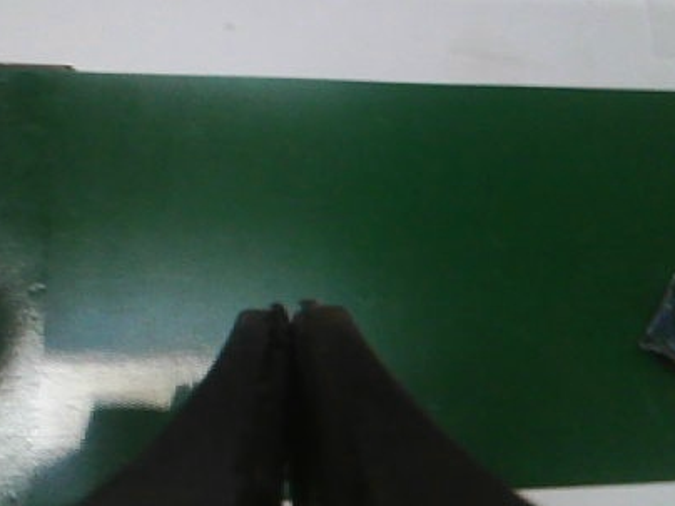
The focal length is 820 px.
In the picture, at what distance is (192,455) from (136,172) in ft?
0.69

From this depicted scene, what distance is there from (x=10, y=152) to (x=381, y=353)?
143 millimetres

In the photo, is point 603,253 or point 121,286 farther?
point 603,253

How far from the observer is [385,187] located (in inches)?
11.65

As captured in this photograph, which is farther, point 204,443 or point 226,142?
point 226,142

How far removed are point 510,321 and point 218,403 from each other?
0.22m

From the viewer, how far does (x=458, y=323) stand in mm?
292

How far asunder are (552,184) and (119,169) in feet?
0.52

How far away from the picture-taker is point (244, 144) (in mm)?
288

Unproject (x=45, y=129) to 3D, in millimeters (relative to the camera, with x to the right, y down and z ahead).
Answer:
(-100, -42, 273)

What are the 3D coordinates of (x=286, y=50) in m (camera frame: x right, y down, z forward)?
(-0.023, -0.092, 0.367)

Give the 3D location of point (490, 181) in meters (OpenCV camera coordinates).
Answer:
(0.056, -0.027, 0.304)

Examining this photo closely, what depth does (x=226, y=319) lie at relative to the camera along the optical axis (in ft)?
0.91

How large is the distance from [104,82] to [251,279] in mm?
86

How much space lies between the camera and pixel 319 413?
9.4 centimetres

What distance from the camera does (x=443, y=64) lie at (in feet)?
1.25

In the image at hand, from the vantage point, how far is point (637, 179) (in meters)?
0.32

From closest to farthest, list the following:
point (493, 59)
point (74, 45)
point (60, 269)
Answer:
1. point (60, 269)
2. point (74, 45)
3. point (493, 59)

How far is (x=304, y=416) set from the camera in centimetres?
10.5

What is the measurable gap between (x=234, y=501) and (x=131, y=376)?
204 millimetres

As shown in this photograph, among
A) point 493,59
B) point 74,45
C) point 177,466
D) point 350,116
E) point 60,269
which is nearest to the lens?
point 177,466

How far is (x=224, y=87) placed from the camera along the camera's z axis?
0.29m

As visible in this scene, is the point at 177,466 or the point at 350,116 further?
the point at 350,116
